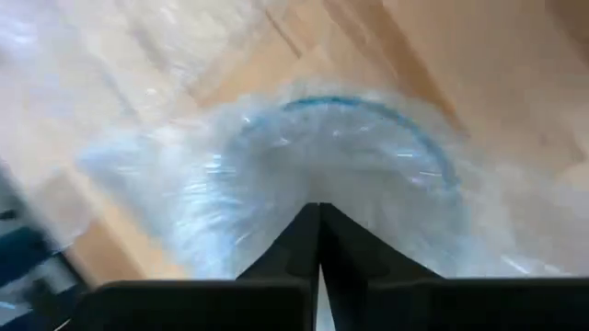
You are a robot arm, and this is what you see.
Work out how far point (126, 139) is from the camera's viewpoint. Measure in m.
0.231 m

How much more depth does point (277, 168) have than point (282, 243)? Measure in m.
0.140 m

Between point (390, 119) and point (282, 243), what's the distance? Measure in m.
0.145 m

